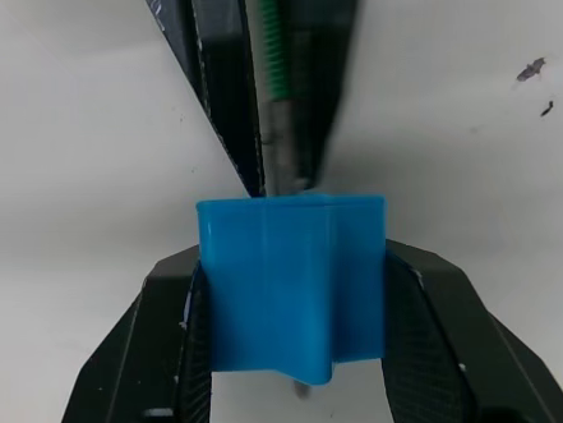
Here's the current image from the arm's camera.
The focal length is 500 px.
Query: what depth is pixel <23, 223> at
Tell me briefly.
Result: It's about 10.9 centimeters away.
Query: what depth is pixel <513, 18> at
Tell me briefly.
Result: It's about 11.8 centimeters away.
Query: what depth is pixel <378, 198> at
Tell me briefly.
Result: It's about 8.6 centimeters away.
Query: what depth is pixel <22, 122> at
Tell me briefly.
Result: It's about 11.0 centimeters away.
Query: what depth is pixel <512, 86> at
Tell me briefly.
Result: It's about 11.7 centimeters away.
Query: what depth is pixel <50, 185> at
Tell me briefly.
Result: It's about 11.0 centimeters away.
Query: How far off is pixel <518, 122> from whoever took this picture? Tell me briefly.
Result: 11.7 centimeters.
